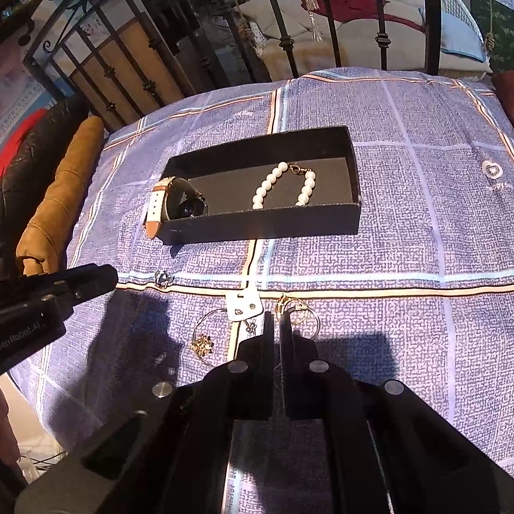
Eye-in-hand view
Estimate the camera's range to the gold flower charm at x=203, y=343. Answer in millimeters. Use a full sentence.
In this image, the depth of the gold flower charm at x=203, y=343 is roughly 186 mm.
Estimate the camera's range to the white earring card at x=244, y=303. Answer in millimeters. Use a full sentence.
In this image, the depth of the white earring card at x=244, y=303 is roughly 193 mm.
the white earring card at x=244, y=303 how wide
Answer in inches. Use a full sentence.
Measured across, the white earring card at x=244, y=303 comes to 1.2 in.
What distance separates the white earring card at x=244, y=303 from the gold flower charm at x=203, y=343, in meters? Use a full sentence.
The vector from the white earring card at x=244, y=303 to the gold flower charm at x=203, y=343 has a length of 0.049 m.
